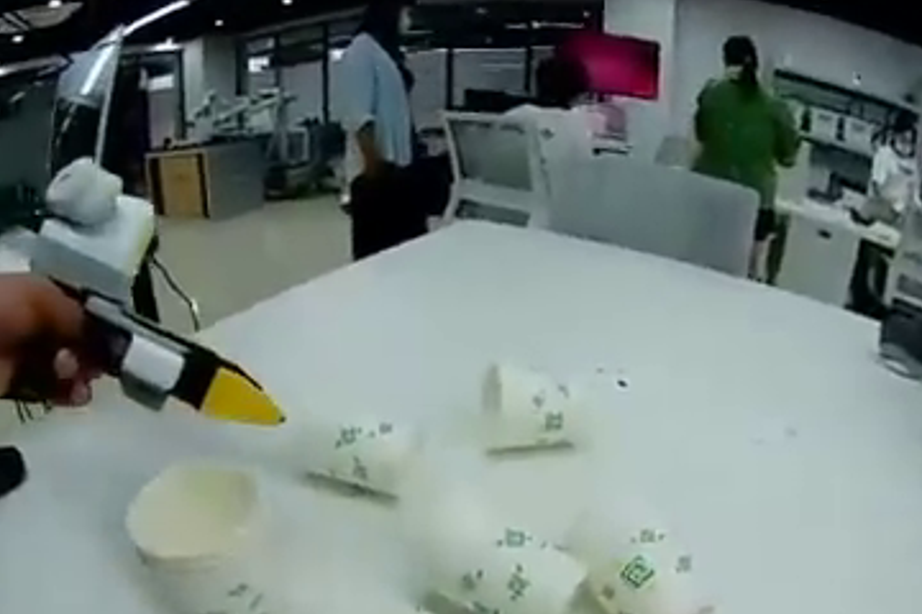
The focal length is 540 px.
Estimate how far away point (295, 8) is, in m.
4.612
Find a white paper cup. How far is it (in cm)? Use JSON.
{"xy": [364, 454], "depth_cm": 38.4}
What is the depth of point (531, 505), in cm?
40.0
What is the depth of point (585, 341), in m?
0.653
